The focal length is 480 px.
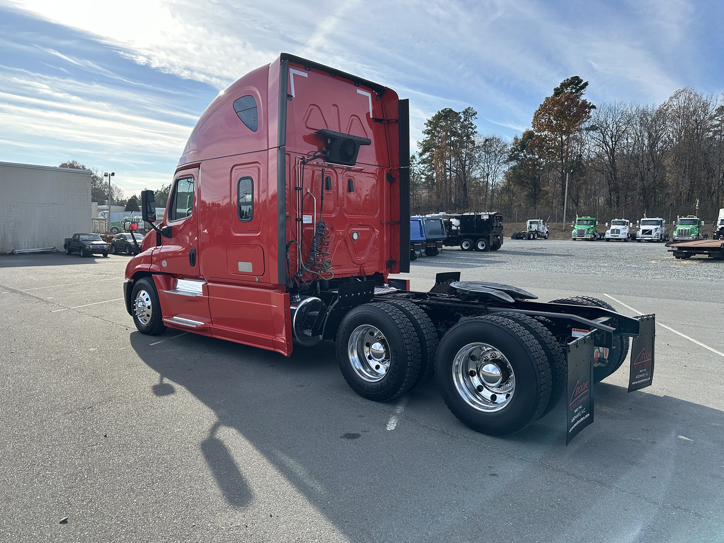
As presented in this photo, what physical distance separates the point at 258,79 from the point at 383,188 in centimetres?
212

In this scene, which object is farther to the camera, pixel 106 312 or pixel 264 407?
pixel 106 312

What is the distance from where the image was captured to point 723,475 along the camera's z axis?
3.31 m

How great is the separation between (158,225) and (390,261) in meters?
3.60

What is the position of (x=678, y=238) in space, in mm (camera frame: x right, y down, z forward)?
(24739, -2586, 37781)

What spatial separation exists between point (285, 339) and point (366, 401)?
3.90 ft

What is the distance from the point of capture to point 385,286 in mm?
6742

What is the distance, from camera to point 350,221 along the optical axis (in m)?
6.21

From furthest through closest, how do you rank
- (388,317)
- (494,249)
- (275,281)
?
(494,249) → (275,281) → (388,317)

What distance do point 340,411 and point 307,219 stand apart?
226 cm

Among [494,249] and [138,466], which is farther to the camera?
[494,249]

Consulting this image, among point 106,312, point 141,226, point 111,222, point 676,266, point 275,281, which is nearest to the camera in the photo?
point 275,281

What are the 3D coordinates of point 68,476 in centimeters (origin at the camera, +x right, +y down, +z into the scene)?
(-200, 139, 330)

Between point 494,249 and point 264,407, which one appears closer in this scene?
point 264,407

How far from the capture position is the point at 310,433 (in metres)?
4.01

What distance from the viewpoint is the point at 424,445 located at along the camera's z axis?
3781 millimetres

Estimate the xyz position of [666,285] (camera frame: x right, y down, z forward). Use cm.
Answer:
(853, 38, 1356)

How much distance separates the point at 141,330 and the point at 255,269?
3.06 m

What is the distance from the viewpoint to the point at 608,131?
62625mm

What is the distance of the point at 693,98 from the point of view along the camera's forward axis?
184ft

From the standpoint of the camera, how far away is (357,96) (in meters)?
6.29

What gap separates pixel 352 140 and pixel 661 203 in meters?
65.0

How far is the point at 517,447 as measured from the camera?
3.76 m
